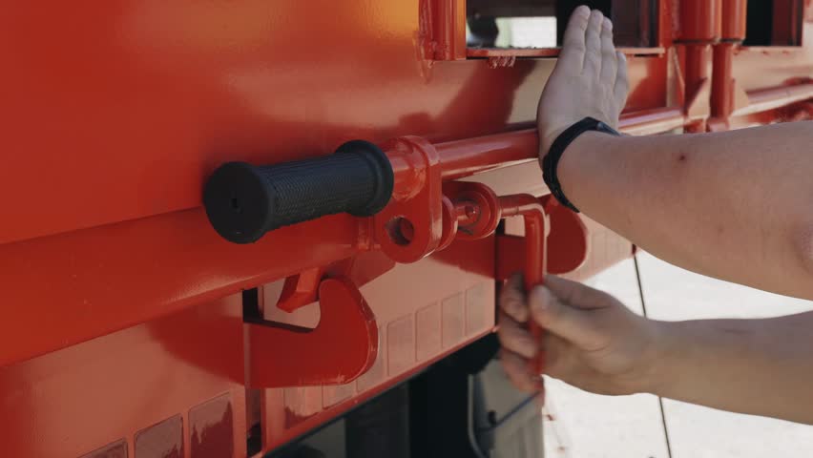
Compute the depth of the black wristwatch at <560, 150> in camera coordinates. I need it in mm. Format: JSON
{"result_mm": 985}
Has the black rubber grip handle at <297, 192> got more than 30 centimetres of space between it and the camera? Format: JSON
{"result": true}
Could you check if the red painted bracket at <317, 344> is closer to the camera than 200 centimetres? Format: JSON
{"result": true}
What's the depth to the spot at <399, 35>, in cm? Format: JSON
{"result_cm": 90.0}
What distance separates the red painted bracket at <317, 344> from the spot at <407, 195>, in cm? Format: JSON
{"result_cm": 12.7}
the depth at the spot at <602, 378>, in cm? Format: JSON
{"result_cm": 118.2}
